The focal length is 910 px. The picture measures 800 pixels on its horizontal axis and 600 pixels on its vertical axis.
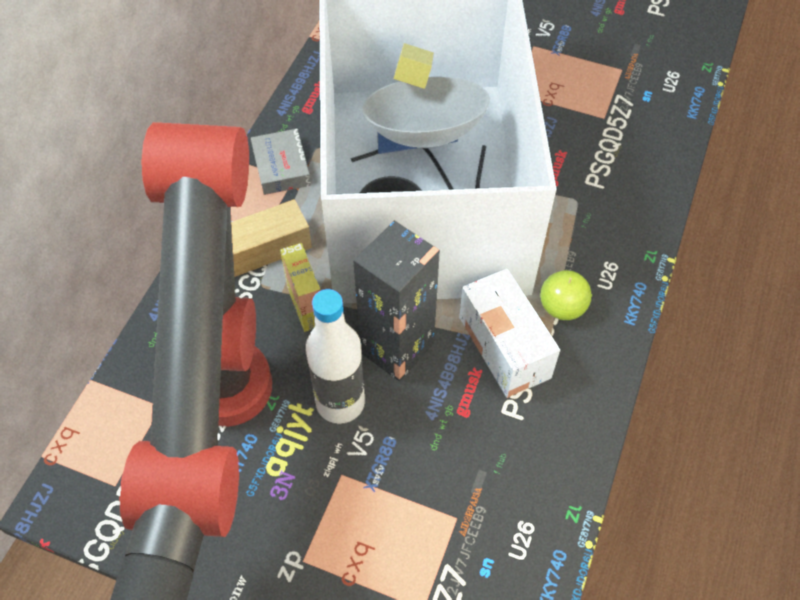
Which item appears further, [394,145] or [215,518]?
[394,145]

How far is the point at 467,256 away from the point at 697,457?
2.843ft

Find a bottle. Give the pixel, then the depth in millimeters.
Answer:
(335, 361), 978 millimeters

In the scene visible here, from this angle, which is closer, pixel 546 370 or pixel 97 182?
pixel 546 370

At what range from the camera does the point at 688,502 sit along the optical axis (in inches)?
66.62

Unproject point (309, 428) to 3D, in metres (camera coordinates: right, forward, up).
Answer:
(-0.109, 1.099, -0.155)

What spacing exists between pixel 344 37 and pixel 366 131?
0.451 ft

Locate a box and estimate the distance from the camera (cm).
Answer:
[300,283], 110.4 cm

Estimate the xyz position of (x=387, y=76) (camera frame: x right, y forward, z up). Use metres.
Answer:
(-0.019, 1.363, 0.334)

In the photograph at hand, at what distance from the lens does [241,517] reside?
3.417 ft

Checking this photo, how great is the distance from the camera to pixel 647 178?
4.274ft

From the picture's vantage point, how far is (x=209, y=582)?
1003 millimetres

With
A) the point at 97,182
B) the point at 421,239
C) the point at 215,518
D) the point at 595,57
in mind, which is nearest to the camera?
the point at 215,518

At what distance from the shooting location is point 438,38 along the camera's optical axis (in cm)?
130.5

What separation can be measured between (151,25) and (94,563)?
36.69 inches

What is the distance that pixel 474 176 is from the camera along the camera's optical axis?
4.266 feet

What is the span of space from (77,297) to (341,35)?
681 mm

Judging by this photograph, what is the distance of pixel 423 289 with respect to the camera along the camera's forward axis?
1010 millimetres

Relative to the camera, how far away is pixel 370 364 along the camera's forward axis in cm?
114.5
